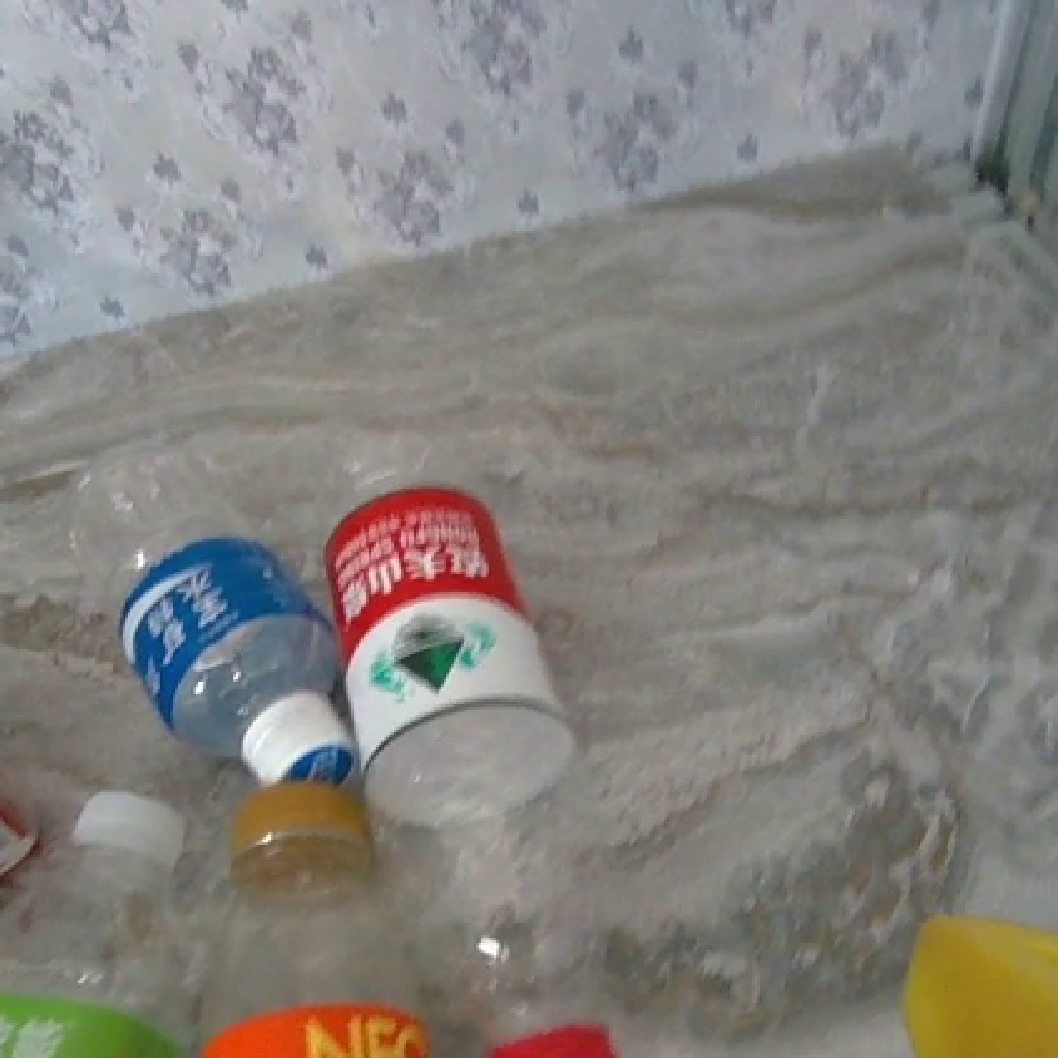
In the image, going from the white cap seen at [126, 821] to the blue-labelled bottle, is the direction up or down?
Options: up | down
up
Determine whether the blue-labelled bottle must move left or right to become horizontally centred in the image.
Options: left | right
right
With fingers that open to 3 inches, is the blue-labelled bottle too wide for the gripper to close around it?
Options: No | Yes
No
